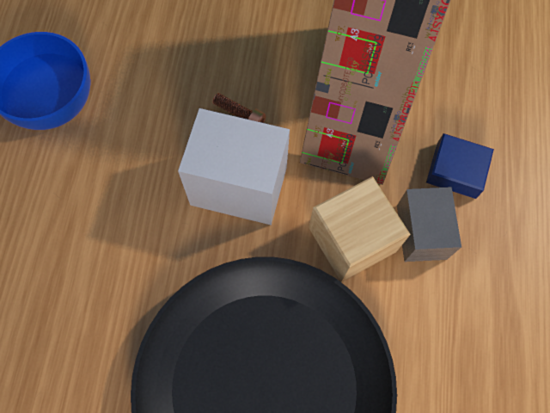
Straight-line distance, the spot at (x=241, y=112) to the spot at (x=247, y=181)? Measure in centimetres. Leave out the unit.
9.5

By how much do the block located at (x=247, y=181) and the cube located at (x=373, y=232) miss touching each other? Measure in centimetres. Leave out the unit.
2.7

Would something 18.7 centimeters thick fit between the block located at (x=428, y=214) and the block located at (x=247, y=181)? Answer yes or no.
No

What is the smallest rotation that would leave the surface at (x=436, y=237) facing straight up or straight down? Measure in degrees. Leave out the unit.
0

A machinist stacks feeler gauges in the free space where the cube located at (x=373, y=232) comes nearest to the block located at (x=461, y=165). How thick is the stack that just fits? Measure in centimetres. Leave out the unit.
4.9

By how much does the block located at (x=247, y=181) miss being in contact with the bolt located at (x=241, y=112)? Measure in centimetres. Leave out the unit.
2.1

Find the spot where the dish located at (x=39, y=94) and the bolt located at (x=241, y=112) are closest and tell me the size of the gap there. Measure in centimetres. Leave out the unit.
9.6

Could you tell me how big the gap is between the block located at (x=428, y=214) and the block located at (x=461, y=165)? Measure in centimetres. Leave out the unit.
1.3

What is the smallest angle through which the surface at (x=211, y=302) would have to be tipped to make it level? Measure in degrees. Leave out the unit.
35

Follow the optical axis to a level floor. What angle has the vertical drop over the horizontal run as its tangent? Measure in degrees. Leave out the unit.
70

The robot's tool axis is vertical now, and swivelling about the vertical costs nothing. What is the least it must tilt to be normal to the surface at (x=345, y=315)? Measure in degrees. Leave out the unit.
37

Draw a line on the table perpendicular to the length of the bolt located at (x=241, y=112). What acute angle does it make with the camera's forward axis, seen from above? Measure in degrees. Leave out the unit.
31

